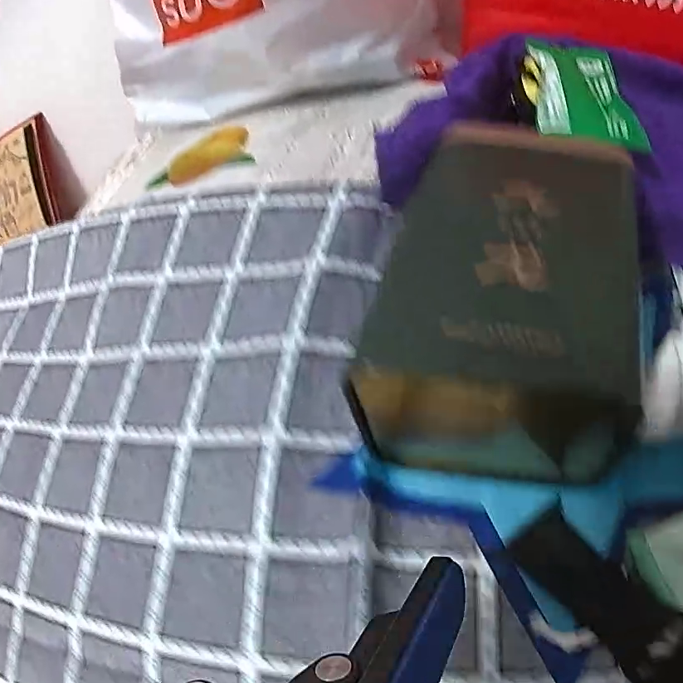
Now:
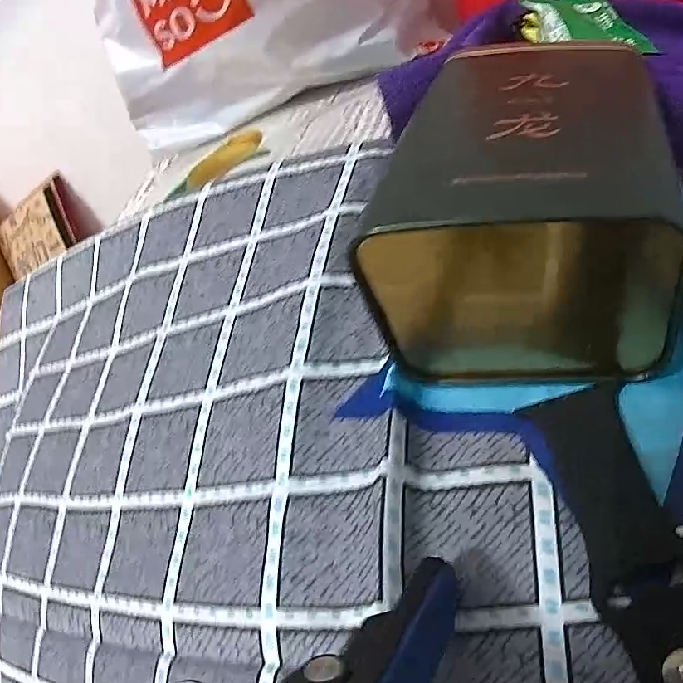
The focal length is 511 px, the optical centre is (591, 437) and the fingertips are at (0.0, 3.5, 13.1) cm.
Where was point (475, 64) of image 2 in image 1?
[473, 151]
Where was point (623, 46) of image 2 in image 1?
[616, 145]
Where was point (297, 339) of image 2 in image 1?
[274, 399]
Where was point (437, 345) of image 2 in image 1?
[405, 436]
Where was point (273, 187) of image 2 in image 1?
[257, 218]
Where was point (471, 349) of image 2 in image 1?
[434, 445]
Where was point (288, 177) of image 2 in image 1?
[273, 210]
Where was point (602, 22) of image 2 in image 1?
[600, 94]
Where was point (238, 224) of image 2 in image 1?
[219, 251]
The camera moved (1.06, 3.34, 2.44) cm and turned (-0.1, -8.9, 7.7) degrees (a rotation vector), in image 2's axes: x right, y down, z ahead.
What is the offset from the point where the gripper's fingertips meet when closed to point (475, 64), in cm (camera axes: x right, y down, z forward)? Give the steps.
In image 1: (473, 151)
Lens distortion: too large to triangulate
Depth ≈ 14.0 cm
Right of the camera ≈ -4.1 cm
Down from the camera ≈ -13.1 cm
Offset = (right, down, depth) - fingertips = (-4.1, -13.1, 14.0) - (0.0, 3.5, 13.1) = (-4.1, -16.6, 0.9) cm
If I closed now, would that point be between the fingertips? no
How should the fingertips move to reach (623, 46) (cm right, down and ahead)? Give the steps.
In image 1: (616, 145)
Lens distortion: too large to triangulate
Depth ≈ 15.0 cm
Right of the camera ≈ 1.2 cm
Down from the camera ≈ -14.7 cm
Offset = (right, down, depth) - fingertips = (1.2, -14.7, 15.0) - (0.0, 3.5, 13.1) = (1.2, -18.2, 1.9) cm
If I closed now, would that point be between the fingertips? no
